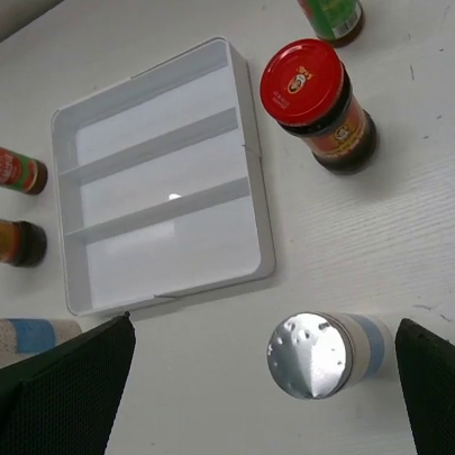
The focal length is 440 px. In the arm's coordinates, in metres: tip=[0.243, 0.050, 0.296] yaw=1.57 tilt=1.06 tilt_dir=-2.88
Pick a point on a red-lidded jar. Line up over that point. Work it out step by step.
Red-lidded jar: pixel (306, 87)
Where the gripper would land: (405, 327)
Error right in the image ≈ -0.045 m
Error up in the image ≈ 0.176 m
Image right, in the arm's axes = (cos(yaw), sin(yaw)) = (cos(1.57), sin(1.57)) = (0.001, 1.000)
Image up, in the arm's axes = (-sin(yaw), cos(yaw)) = (-1.000, 0.001)
Move = error right × image right + error up × image up = -0.045 × (0.001, 1.000) + 0.176 × (-1.000, 0.001) = (-0.176, -0.045) m
Goal = tip + move = (0.243, 0.050) + (-0.176, -0.045) = (0.067, 0.005) m
Length of the move = √((-0.176)² + (-0.045)²) = 0.182 m
Lined up to begin with (within 0.02 m)? 0.182 ≥ 0.02, so no
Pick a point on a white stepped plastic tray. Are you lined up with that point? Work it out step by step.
White stepped plastic tray: pixel (163, 202)
Where the gripper would land: (405, 327)
Error right in the image ≈ -0.266 m
Error up in the image ≈ 0.142 m
Image right, in the arm's axes = (cos(yaw), sin(yaw)) = (cos(1.57), sin(1.57)) = (0.001, 1.000)
Image up, in the arm's axes = (-sin(yaw), cos(yaw)) = (-1.000, 0.001)
Move = error right × image right + error up × image up = -0.266 × (0.001, 1.000) + 0.142 × (-1.000, 0.001) = (-0.142, -0.266) m
Goal = tip + move = (0.243, 0.050) + (-0.142, -0.266) = (0.101, -0.216) m
Length of the move = √((-0.142)² + (-0.266)²) = 0.302 m
Lined up (within 0.02 m)? 0.302 ≥ 0.02, so no
